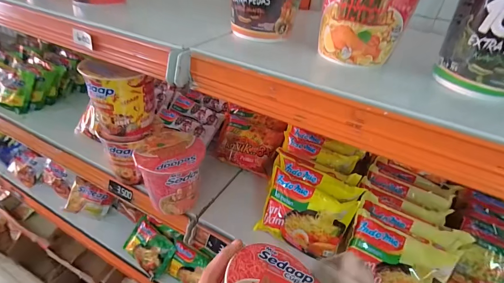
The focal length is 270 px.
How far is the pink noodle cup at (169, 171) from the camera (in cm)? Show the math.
Opposite edges: (169, 128), (169, 214)
True size ≈ 14.7 cm
Size in the image = 214 − 128 = 86 px
Depth = focal length × true size ÷ size in the image = 270 × 14.7 ÷ 86 = 46.2 cm
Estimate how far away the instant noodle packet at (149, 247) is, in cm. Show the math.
Opposite edges: (132, 231), (168, 265)
True size ≈ 13.8 cm
Size in the image = √((168 − 132)² + (265 − 231)²) = 50 px
Depth = focal length × true size ÷ size in the image = 270 × 13.8 ÷ 50 = 74.5 cm
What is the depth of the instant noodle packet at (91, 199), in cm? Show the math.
Opposite edges: (69, 191), (111, 205)
True size ≈ 14.3 cm
Size in the image = √((111 − 69)² + (205 − 191)²) = 44 px
Depth = focal length × true size ÷ size in the image = 270 × 14.3 ÷ 44 = 87.8 cm
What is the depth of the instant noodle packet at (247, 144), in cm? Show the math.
Opposite edges: (222, 125), (281, 145)
True size ≈ 13.1 cm
Size in the image = √((281 − 222)² + (145 − 125)²) = 62 px
Depth = focal length × true size ÷ size in the image = 270 × 13.1 ÷ 62 = 57.0 cm
